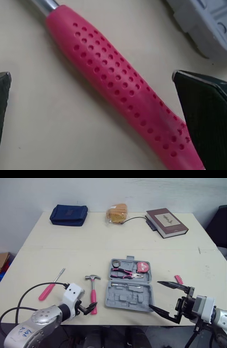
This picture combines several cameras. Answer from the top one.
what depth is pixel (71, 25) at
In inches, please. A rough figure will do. 4
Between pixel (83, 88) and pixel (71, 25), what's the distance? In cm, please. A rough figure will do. 3
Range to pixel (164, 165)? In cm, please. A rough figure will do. 12
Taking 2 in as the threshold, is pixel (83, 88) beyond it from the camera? Yep.
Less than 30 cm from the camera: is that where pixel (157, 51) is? Yep.
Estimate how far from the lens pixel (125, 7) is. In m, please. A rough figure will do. 0.14
